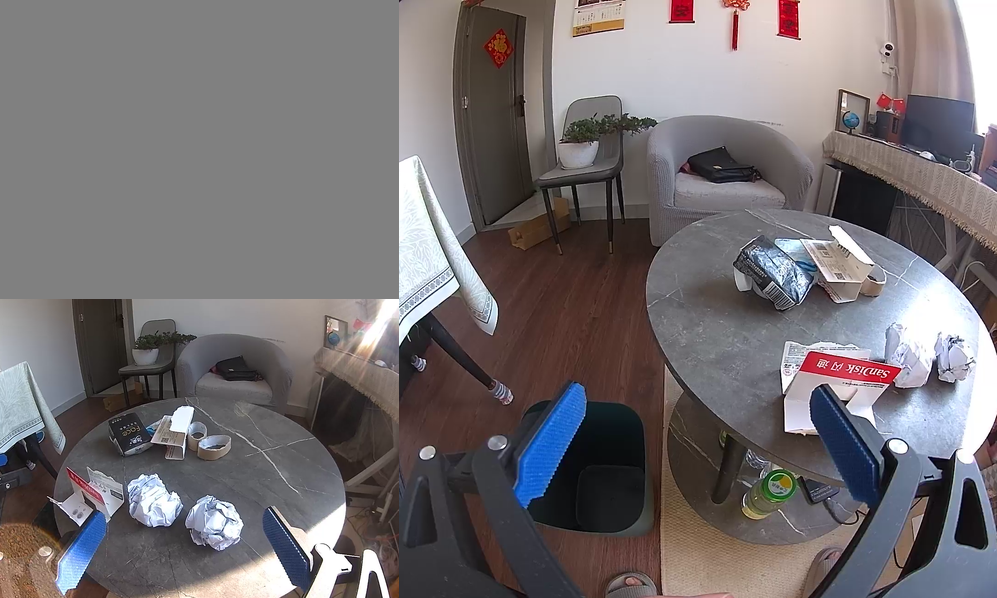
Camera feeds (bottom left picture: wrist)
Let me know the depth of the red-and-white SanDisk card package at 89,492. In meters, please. about 0.204 meters
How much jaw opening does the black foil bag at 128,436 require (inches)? about 2.3 inches
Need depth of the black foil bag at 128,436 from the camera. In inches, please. about 11.9 inches
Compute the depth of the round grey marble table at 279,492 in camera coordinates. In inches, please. about 9.1 inches
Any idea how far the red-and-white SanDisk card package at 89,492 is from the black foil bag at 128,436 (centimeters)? about 12.5 centimeters
